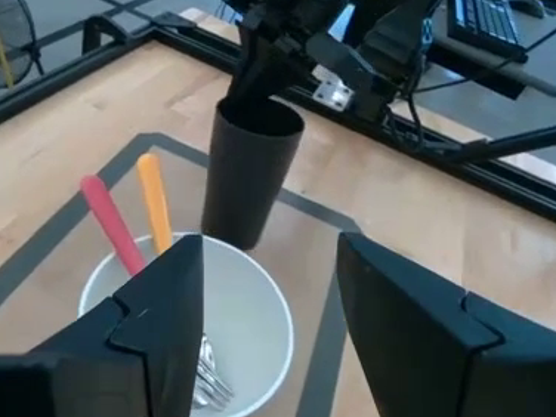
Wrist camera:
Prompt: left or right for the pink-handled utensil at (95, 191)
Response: Left, that's it.

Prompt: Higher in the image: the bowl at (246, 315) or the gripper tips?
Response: The gripper tips are higher in the image.

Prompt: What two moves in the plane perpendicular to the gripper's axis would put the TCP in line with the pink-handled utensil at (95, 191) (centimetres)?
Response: You'd move 10.5 centimetres left and 8.3 centimetres down.

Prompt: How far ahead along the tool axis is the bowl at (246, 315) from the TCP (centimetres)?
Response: 22.3 centimetres ahead.

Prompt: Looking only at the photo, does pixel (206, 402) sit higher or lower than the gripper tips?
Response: In the photo, pixel (206, 402) appears lower than the gripper tips.

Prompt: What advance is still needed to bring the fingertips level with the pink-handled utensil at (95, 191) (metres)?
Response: 0.229 metres from the fingertips.

